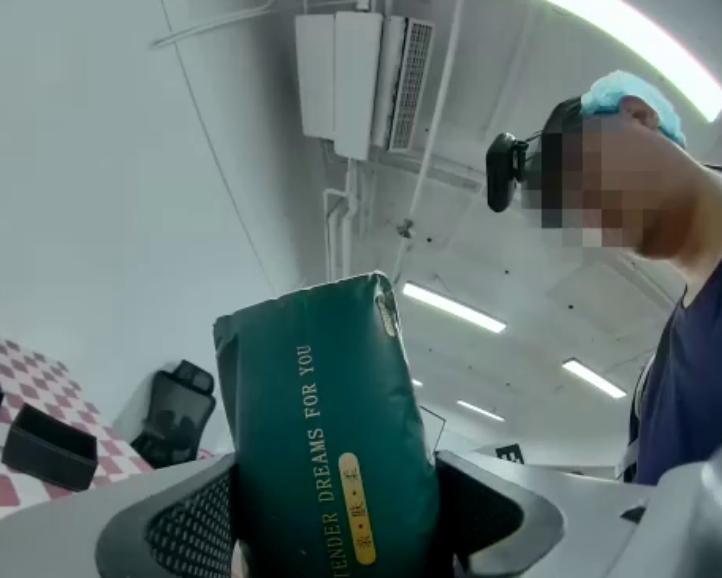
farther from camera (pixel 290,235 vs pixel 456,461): pixel 290,235
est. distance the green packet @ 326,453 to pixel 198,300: 1.79 m
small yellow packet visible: no
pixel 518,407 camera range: 4.80 m
